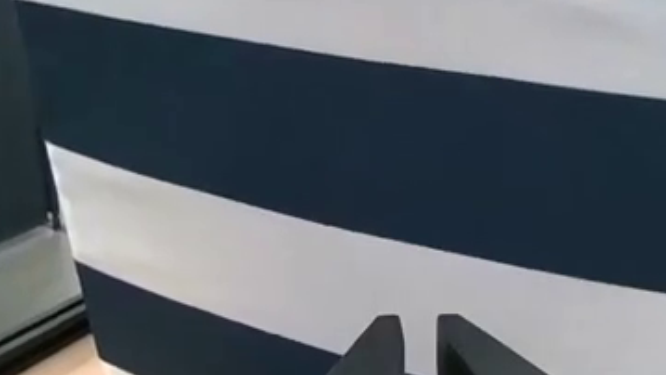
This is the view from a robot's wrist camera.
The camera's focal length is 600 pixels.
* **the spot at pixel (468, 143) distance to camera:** 8.1 in
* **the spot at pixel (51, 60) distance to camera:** 11.1 in
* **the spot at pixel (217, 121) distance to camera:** 9.7 in
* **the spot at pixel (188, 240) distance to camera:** 11.2 in
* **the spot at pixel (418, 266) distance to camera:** 9.2 in
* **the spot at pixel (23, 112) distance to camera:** 80.7 in
